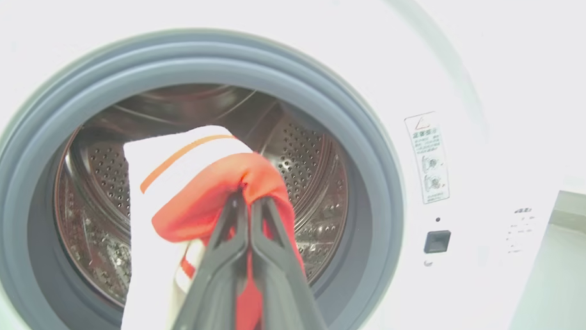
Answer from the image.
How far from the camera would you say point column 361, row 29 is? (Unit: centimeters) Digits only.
22.3
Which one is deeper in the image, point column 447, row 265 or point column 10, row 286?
point column 447, row 265
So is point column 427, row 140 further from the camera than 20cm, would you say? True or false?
True.
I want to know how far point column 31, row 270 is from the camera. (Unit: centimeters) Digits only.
22.3
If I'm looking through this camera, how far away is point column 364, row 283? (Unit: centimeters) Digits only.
29.7
